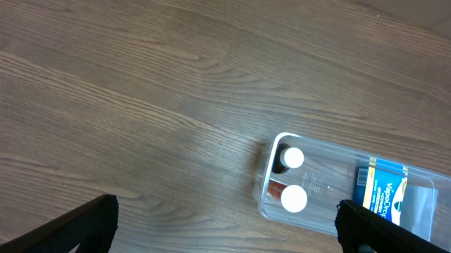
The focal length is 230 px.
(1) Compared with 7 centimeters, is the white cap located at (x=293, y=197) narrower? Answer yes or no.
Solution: Yes.
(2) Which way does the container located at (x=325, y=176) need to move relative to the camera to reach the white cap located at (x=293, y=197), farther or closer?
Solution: Closer.
